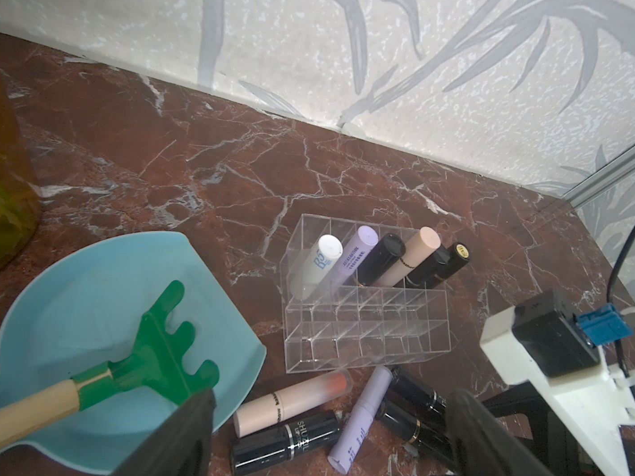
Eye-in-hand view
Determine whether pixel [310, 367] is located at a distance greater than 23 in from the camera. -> no
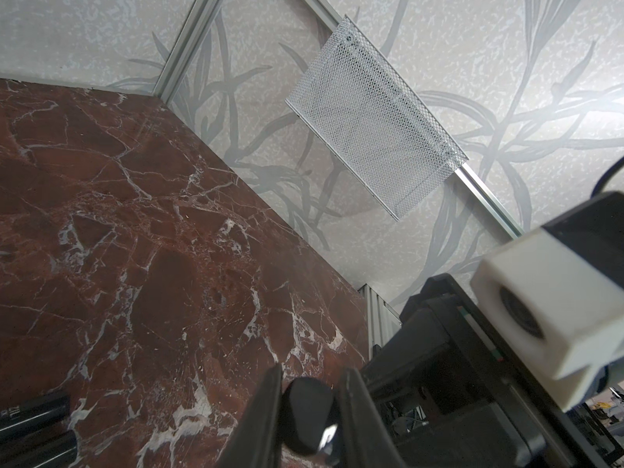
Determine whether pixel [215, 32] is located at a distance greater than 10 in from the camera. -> yes
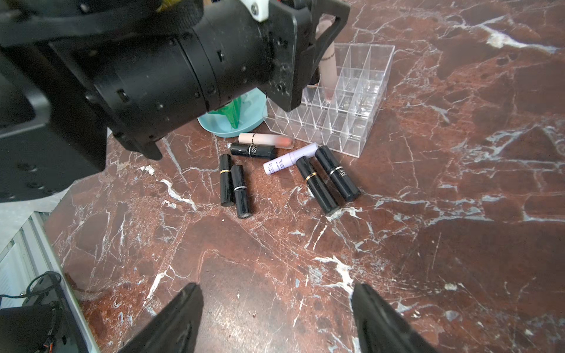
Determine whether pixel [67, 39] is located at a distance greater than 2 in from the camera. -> yes
